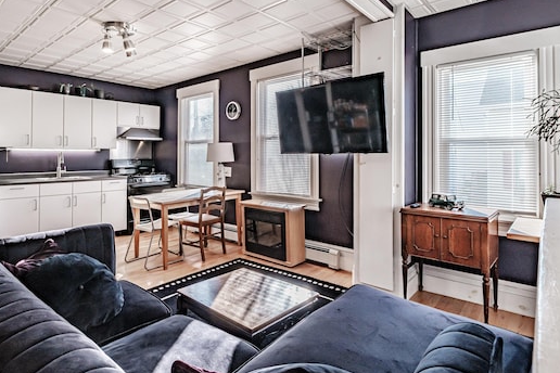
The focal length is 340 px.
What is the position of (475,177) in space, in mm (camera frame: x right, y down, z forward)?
(1752, -87, 3071)

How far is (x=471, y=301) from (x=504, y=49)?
2.16 metres

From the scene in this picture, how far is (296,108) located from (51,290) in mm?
2601

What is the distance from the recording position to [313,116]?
3.32 metres

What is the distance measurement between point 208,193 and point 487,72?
131 inches

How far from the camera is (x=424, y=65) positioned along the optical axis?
322 cm

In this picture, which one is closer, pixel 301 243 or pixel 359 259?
pixel 359 259

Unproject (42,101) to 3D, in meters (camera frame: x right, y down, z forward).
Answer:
(-3.39, -1.22, 4.66)

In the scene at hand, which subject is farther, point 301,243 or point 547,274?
point 301,243

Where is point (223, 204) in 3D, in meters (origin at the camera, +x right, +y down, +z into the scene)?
(-0.74, 0.23, 4.32)

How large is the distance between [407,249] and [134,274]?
277 centimetres

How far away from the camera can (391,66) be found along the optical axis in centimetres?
292

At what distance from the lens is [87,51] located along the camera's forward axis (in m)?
3.97

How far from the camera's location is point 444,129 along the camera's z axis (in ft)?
10.5

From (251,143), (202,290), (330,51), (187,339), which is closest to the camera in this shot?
(187,339)

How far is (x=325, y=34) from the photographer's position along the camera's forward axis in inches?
137

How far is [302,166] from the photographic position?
4164 mm

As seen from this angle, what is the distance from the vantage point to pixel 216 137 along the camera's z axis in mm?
5179

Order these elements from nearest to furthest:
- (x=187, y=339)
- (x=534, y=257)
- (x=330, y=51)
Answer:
1. (x=187, y=339)
2. (x=534, y=257)
3. (x=330, y=51)

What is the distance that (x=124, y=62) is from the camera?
4444mm

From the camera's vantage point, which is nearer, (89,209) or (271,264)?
(271,264)

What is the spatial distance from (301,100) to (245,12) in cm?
96

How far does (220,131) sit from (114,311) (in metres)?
3.75
